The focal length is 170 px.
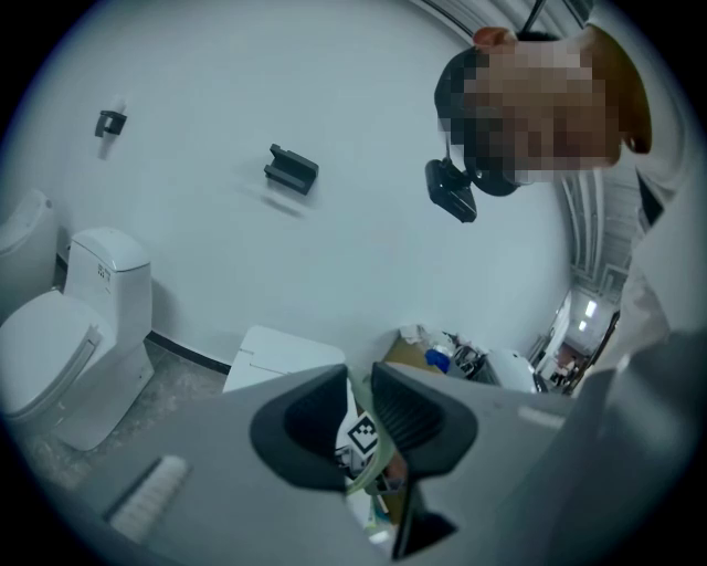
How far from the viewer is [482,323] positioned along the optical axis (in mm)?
1056

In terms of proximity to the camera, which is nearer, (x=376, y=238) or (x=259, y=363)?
(x=259, y=363)

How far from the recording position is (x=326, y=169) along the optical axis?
1.795 feet

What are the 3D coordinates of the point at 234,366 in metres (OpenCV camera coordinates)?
(-0.359, 0.243, 0.389)

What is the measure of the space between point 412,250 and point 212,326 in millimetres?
1026

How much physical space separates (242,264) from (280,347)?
365 mm

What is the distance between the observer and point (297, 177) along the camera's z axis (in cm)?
51.6

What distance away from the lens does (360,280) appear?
28.86 inches

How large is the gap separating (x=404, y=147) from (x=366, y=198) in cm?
28.6

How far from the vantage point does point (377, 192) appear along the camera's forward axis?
61.6 centimetres

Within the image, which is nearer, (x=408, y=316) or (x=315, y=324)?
(x=315, y=324)

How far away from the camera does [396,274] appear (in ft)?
2.493

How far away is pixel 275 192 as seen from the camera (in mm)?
537

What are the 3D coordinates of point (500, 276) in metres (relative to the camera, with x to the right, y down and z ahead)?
(0.987, -0.043, 0.939)

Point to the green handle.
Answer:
(380, 460)

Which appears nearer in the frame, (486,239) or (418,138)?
(418,138)

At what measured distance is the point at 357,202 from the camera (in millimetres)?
616

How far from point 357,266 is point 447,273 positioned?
1.628ft
